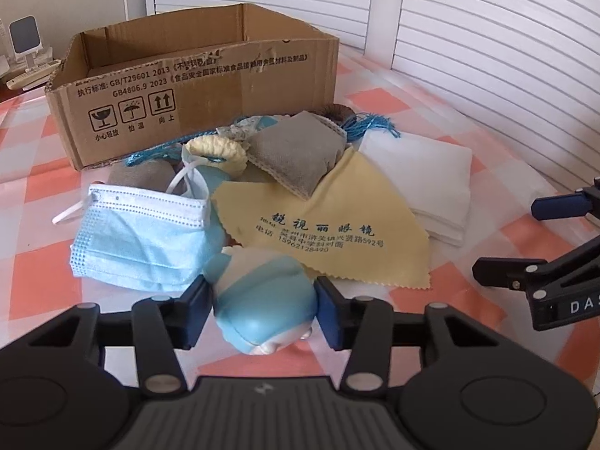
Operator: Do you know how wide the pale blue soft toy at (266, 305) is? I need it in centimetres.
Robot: 3.7 cm
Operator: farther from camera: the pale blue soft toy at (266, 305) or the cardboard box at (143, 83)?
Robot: the cardboard box
